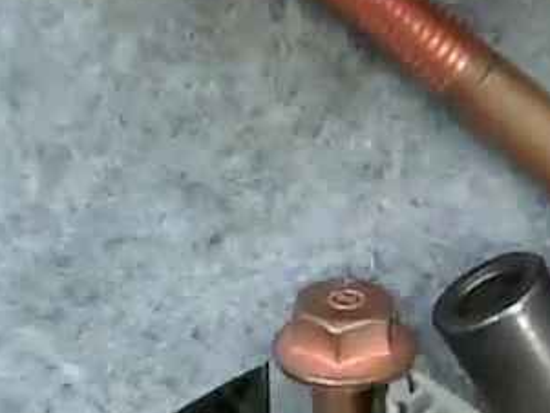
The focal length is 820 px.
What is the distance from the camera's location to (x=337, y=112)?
0.12 meters

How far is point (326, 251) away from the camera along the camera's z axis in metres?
0.12

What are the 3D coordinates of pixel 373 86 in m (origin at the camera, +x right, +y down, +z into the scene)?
(0.014, -0.017, 0.116)

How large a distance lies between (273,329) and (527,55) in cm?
5.5

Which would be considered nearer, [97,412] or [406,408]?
[406,408]

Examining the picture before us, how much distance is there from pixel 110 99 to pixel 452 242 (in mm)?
54

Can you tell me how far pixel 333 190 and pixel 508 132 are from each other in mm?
27

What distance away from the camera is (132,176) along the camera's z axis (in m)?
0.12

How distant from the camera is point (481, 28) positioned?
11.3cm

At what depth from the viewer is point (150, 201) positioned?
0.406 ft

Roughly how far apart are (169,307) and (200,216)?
16 millimetres

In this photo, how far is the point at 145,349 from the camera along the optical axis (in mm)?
131

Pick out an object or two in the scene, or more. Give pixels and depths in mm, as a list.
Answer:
- black sleeve (532, 370): 113 mm

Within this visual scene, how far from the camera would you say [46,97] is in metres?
0.12

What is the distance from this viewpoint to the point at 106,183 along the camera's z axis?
12.3 cm

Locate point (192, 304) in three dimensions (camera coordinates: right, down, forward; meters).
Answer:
(-0.013, 0.015, 0.128)
